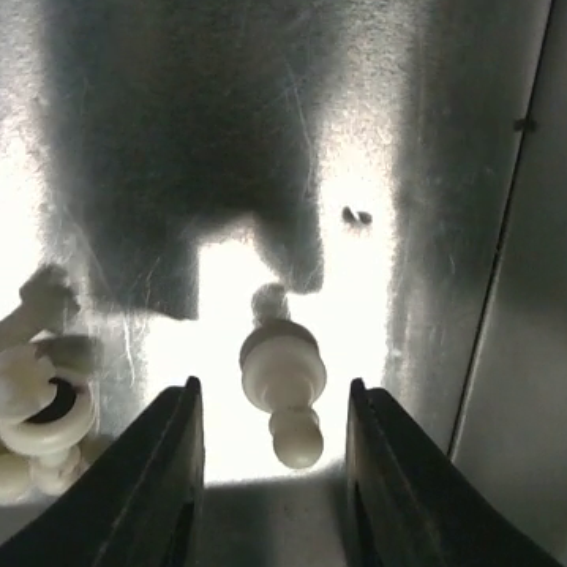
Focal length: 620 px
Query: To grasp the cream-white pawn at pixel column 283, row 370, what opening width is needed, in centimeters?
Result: Maybe 1.3 cm.
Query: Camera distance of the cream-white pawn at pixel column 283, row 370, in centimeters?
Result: It's about 10.8 cm away.
